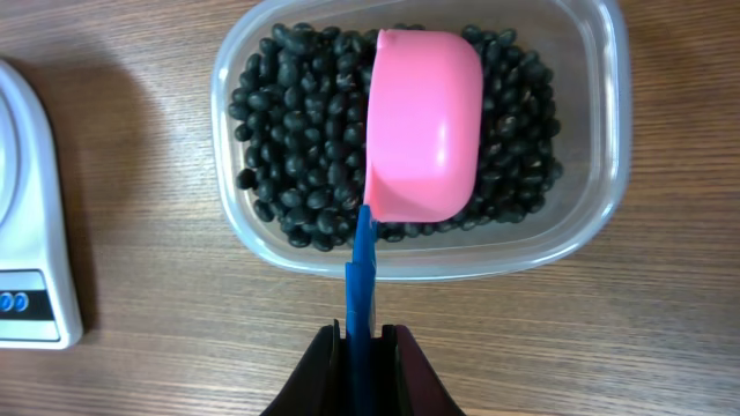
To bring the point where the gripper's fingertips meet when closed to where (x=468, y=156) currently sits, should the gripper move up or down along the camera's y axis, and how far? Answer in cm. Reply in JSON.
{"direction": "up", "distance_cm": 5.2}

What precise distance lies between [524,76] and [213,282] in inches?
8.77

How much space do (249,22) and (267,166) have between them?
59mm

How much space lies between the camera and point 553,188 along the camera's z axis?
167mm

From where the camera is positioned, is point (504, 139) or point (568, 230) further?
point (504, 139)

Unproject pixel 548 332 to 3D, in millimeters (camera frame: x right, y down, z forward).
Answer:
(102, 70, 207)

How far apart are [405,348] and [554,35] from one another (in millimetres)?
146

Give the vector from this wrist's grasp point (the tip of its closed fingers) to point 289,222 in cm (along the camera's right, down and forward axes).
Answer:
(-3.3, -2.8, 6.7)

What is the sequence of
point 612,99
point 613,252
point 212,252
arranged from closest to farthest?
point 612,99
point 613,252
point 212,252

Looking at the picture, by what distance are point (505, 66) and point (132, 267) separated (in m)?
0.272

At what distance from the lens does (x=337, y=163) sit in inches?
6.31

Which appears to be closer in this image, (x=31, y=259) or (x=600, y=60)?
(x=600, y=60)

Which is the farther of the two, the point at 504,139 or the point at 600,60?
the point at 504,139

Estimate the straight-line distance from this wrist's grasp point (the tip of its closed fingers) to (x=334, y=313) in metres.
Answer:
0.145

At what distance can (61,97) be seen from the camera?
0.268m

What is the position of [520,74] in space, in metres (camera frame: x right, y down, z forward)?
(0.070, -0.060, 0.169)

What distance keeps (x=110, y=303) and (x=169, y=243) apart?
7.1 centimetres

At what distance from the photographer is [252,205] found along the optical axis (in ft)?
0.544

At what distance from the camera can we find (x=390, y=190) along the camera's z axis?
0.131m

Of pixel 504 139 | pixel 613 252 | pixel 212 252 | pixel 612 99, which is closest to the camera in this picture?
pixel 612 99

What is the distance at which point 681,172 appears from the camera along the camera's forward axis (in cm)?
18.7

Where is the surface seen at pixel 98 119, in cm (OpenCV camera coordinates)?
(-18.9, -6.2, 26.2)

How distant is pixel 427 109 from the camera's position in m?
0.125

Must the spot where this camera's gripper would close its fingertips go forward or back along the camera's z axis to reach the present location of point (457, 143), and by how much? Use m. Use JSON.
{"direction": "forward", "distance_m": 0.032}

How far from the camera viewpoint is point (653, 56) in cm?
18.6

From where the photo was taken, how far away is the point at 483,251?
5.78 inches

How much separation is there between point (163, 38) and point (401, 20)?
0.519ft
